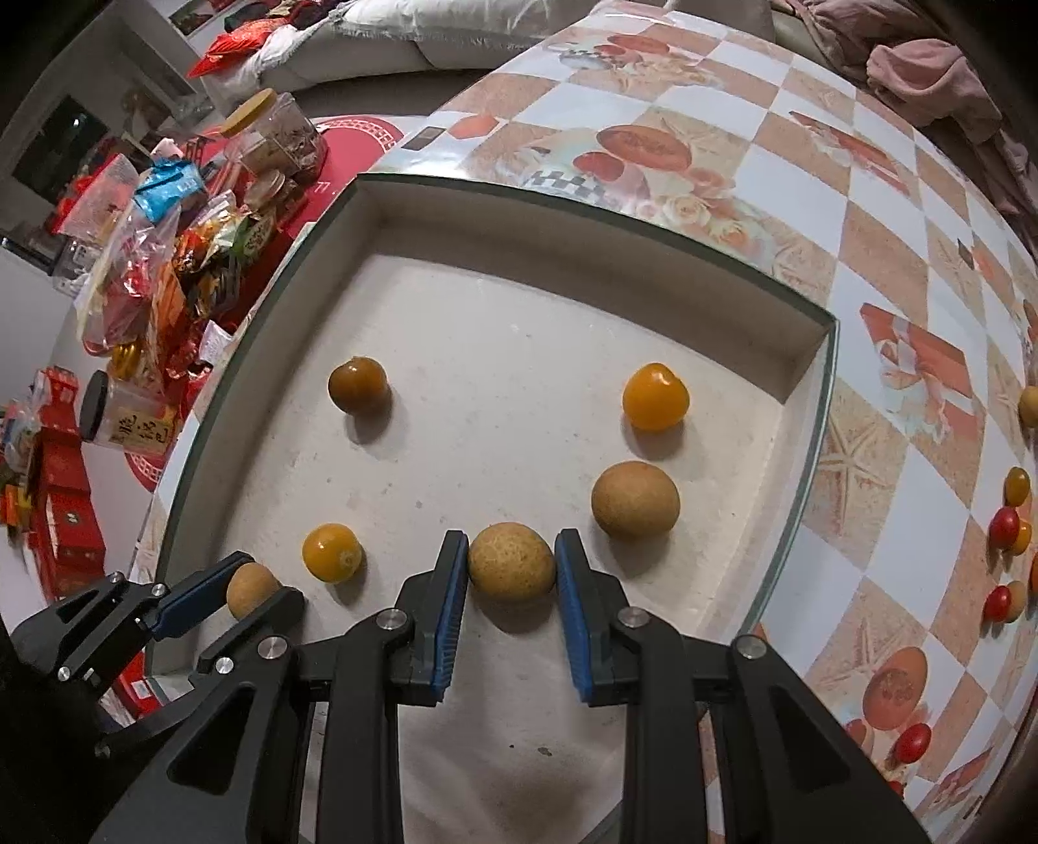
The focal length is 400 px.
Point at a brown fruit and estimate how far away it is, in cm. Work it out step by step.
Pixel: (636, 502)
Opposite edges: (635, 461), (635, 539)
Apparent size = 539 - 461 = 78 px
True size ≈ 2.2 cm
Distance = focal length · true size / apparent size = 400 · 2.2 / 78 = 11.3 cm
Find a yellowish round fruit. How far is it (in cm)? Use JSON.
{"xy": [333, 555], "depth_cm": 12.4}
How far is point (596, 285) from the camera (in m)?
0.146
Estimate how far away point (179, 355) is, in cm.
37.8
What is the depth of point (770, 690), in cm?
5.3
